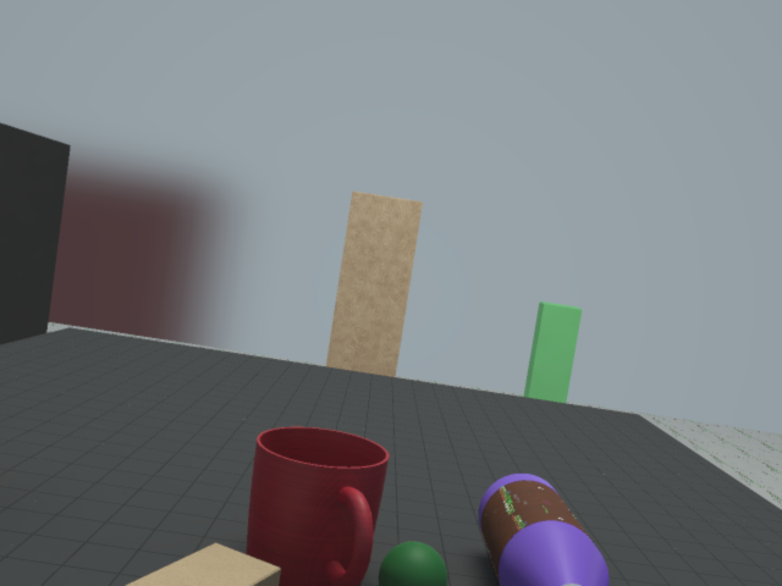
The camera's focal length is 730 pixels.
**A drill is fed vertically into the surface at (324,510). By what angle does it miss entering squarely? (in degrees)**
about 88°

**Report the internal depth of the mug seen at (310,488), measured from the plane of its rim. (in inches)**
about 3in

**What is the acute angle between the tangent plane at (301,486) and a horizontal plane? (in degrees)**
about 89°

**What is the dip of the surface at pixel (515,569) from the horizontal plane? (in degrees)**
about 78°

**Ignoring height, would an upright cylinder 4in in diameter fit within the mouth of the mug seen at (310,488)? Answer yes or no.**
no

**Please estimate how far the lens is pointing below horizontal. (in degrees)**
about 4°

